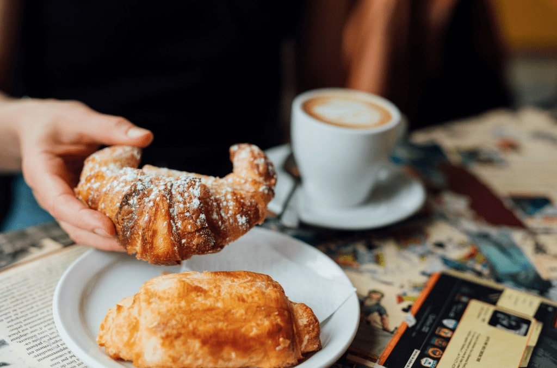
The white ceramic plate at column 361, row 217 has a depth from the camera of 24 inches.
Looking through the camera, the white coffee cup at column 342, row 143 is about 24 inches away.
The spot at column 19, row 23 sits 28 inches from the camera.
